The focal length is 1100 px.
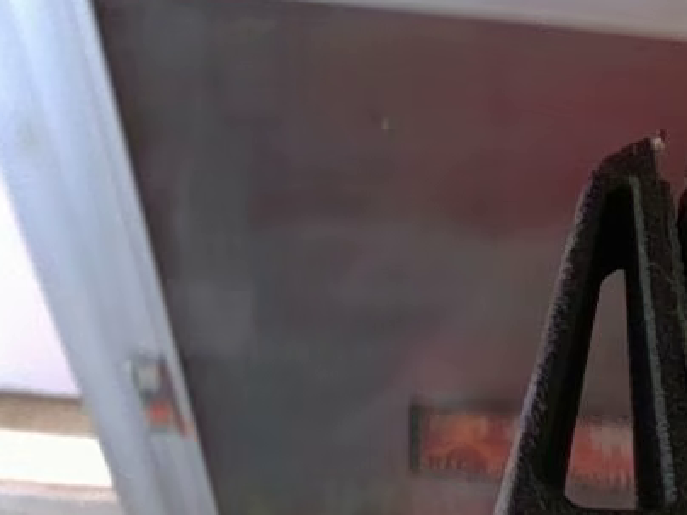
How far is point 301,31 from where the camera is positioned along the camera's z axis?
0.520 meters

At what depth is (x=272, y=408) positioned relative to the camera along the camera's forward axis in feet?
2.571

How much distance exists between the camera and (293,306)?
2.260 ft

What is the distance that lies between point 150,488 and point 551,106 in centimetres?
50.0

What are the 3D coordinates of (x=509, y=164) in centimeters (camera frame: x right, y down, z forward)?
(8.6, -4.8, 56.0)

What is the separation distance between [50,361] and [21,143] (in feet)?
2.050

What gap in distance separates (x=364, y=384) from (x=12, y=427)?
0.622 metres

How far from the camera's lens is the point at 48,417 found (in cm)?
124.8

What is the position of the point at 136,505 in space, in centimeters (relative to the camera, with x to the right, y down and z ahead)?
(-15.3, 19.1, 90.8)

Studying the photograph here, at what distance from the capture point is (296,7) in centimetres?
51.0

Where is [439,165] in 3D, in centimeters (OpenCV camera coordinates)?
(5.1, -4.7, 57.0)

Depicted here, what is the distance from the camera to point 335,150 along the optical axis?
57.6 centimetres

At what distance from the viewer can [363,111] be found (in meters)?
0.551

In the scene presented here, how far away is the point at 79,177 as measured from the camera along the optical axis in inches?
24.83

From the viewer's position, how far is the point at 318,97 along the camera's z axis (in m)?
0.551

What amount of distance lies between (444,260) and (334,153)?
9.6cm

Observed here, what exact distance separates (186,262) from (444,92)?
0.701ft
